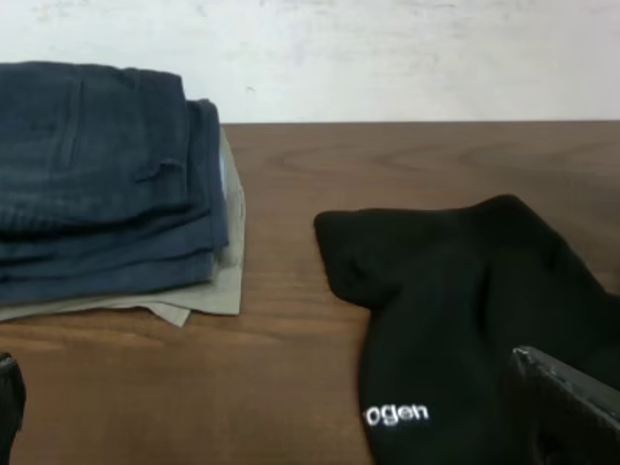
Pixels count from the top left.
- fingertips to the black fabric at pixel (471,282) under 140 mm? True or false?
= false
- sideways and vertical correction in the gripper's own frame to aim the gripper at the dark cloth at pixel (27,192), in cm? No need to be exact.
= 15 left; 7 down
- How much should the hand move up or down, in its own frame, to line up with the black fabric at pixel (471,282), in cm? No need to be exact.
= 14 down
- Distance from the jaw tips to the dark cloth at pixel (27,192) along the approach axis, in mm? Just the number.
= 224
